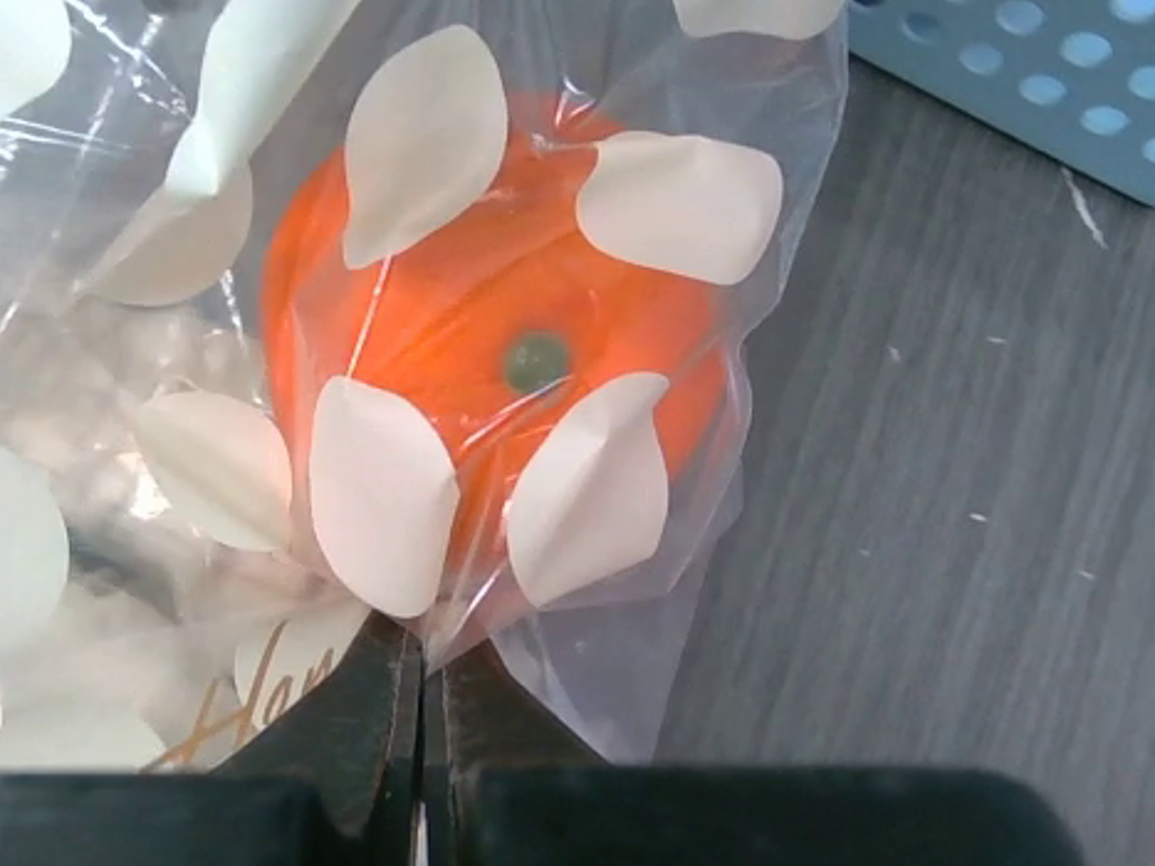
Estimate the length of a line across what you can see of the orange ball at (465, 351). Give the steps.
Real size ≈ 5.4 cm
Endpoints: (269, 379), (720, 316)
Apparent size = √((720 − 269)² + (379 − 316)²) = 455 px
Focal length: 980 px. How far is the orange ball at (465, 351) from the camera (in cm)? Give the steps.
Distance = focal length × real size ÷ apparent size = 980 × 5.4 ÷ 455 = 11.6 cm
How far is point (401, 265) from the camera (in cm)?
11.0
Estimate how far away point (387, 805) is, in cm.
7.3
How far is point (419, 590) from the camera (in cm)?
10.7
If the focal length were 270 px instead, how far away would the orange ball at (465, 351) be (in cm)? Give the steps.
Distance = focal length × real size ÷ apparent size = 270 × 5.4 ÷ 455 = 3.2 cm
